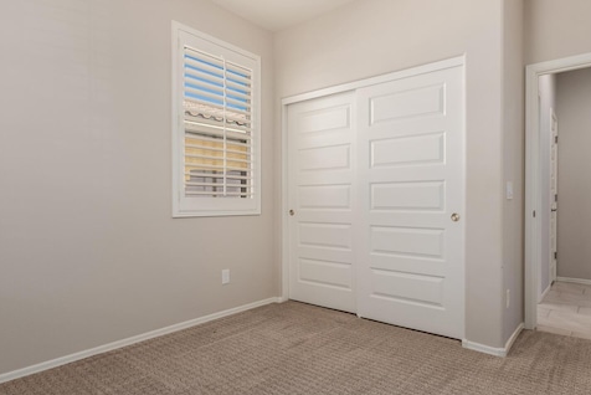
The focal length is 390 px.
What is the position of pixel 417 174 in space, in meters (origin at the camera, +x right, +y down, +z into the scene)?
(0.98, -0.18, 3.04)

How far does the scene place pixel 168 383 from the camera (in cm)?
224

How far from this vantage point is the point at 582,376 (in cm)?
218

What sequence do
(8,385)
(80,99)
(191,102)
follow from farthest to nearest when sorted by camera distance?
1. (191,102)
2. (80,99)
3. (8,385)

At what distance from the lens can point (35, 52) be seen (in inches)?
97.3

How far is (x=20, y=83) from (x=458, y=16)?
2.93 metres

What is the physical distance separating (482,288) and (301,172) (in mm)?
2000

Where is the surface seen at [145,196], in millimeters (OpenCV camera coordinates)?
(-1138, -2, 3004)

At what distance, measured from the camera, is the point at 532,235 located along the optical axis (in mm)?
3061

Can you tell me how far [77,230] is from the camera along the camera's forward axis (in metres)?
2.62

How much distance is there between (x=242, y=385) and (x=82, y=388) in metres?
0.90

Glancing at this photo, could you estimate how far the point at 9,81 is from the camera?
2.37 m

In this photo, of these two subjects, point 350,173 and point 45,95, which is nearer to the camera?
point 45,95

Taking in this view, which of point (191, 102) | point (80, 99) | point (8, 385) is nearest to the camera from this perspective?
point (8, 385)

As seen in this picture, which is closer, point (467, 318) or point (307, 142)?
point (467, 318)

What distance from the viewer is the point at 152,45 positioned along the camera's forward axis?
3053mm

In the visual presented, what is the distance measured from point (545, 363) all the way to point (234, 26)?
12.1ft

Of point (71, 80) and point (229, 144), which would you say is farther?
point (229, 144)

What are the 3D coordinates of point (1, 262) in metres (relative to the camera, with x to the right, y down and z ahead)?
(-1.70, 0.38, 2.31)

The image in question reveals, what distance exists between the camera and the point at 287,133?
13.2ft

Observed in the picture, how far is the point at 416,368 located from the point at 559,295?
2900 millimetres

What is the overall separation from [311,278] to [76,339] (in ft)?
6.76

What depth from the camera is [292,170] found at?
13.1 feet
